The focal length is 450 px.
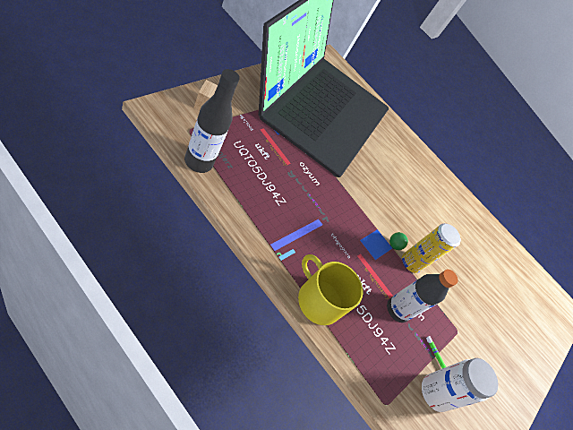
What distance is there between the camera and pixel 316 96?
1.158 metres

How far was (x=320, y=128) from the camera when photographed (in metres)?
1.096

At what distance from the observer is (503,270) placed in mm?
1103

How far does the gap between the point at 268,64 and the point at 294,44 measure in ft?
0.399

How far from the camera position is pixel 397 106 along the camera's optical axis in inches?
110.81

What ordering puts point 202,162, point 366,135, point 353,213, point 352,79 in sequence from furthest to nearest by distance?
point 352,79, point 366,135, point 353,213, point 202,162

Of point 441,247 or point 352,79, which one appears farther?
point 352,79

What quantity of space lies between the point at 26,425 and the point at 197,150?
0.995m

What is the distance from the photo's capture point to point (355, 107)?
47.21 inches

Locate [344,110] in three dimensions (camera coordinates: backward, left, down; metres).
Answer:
(-1.171, -0.151, -0.273)

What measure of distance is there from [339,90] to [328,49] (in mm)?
191

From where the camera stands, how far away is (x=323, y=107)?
1.144 meters

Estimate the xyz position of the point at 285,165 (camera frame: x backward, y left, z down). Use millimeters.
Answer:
(-1002, 3, -111)

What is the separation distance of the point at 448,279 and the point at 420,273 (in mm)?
209

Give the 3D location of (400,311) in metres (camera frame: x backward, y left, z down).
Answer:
(-0.869, -0.222, 0.187)

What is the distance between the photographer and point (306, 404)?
5.225 ft

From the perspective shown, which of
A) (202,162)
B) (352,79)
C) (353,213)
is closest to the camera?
(202,162)

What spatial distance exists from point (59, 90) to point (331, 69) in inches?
50.14

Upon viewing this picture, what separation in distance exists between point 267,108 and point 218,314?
0.878 m

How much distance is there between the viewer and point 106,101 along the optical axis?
195.8 centimetres

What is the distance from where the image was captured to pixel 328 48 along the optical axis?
132.3 cm

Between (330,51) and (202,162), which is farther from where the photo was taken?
(330,51)
